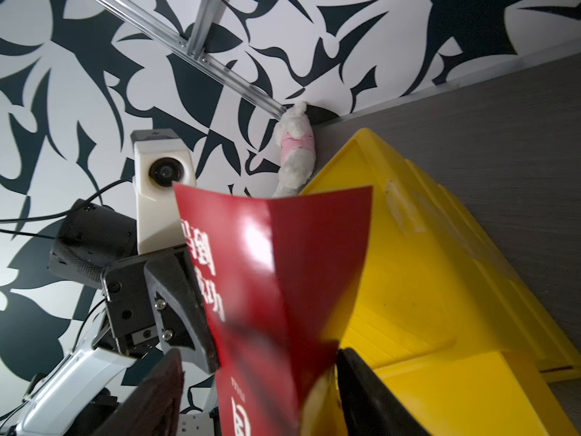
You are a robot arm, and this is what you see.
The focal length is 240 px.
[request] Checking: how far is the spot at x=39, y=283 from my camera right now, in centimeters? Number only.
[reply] 53.9
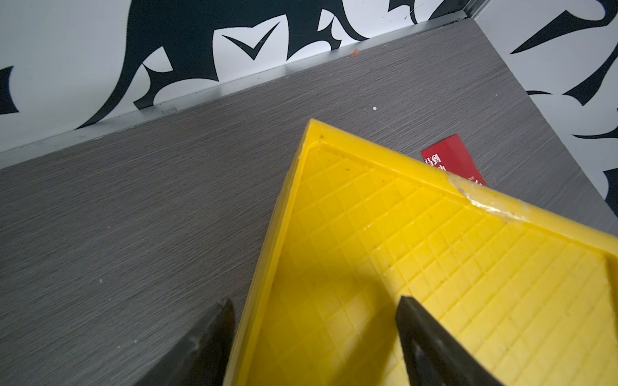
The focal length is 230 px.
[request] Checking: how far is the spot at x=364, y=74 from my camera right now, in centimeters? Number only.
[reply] 41.6
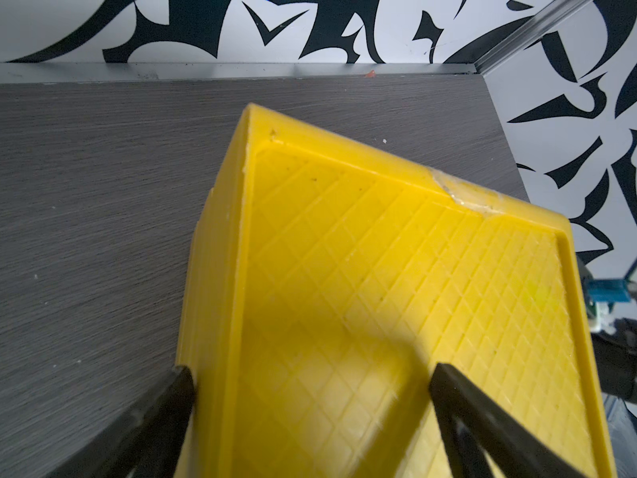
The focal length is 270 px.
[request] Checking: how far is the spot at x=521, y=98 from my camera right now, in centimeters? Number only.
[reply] 65.7
